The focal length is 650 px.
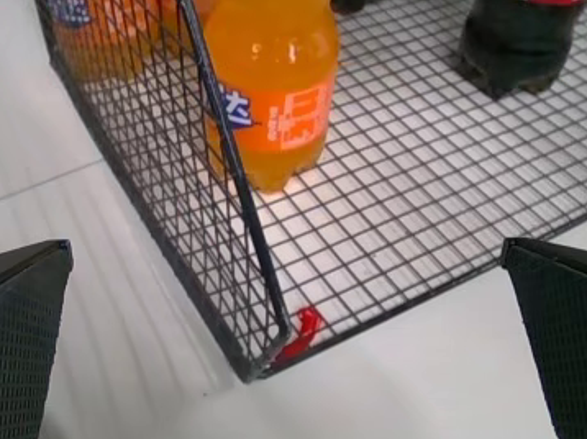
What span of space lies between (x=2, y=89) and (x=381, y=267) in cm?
24.6

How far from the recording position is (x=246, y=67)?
10.55 inches

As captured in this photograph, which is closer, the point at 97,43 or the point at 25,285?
the point at 25,285

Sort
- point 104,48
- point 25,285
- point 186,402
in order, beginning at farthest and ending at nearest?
point 104,48
point 186,402
point 25,285

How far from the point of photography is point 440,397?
0.254 metres

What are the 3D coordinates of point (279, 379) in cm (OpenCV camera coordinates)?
(-0.6, 6.3, 25.4)

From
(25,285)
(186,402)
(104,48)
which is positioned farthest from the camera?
(104,48)

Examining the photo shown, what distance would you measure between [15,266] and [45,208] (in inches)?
9.43

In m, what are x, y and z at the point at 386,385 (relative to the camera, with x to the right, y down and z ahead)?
(0.035, 0.065, 0.255)

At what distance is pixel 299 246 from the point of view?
29.9 centimetres

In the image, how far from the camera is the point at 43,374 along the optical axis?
8.9 centimetres

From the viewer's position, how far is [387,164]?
1.126 ft

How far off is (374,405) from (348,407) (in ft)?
0.033

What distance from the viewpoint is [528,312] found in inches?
4.02

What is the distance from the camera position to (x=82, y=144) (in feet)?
1.114

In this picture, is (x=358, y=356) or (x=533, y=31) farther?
(x=533, y=31)

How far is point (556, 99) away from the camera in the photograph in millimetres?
390

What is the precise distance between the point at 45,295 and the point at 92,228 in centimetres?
21.8

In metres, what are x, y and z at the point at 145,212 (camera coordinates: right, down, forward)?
(-0.072, -0.003, 0.308)

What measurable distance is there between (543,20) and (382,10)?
131mm

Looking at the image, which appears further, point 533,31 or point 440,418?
point 533,31

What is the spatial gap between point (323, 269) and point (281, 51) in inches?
3.85

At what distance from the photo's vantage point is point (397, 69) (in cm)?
40.1
